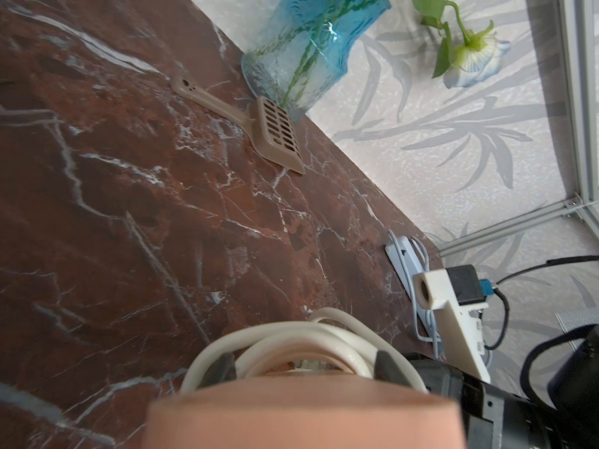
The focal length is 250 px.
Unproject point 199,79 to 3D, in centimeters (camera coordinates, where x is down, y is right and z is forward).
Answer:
(-16.2, -11.9, 30.3)

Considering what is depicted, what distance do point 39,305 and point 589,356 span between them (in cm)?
34.2

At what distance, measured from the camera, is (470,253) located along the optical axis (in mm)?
845

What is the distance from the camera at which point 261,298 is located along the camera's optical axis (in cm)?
24.8

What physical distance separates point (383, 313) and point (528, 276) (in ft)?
1.990

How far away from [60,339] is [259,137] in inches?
10.05

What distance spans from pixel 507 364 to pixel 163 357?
2.856ft

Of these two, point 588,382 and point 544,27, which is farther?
point 544,27

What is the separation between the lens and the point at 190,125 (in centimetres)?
26.6

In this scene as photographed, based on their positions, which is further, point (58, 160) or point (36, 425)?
point (58, 160)

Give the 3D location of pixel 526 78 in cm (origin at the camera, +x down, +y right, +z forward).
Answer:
(-25.4, 42.1, 45.5)

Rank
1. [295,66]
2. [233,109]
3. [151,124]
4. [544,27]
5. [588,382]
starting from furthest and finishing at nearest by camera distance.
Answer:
[544,27], [295,66], [233,109], [151,124], [588,382]

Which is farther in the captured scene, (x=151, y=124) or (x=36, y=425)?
(x=151, y=124)

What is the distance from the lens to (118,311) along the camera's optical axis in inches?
6.48

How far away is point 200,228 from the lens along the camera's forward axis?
22.9 centimetres

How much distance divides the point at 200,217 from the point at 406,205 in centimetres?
64.7

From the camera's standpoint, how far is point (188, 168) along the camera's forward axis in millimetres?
244

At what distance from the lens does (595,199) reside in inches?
25.56

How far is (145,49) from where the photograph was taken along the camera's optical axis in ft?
0.854

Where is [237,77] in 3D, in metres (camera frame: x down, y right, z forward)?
(-0.195, -0.088, 0.359)

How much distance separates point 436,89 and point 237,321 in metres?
0.520

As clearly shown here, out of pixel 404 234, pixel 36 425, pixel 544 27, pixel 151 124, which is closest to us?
pixel 36 425

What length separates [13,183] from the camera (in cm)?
15.2
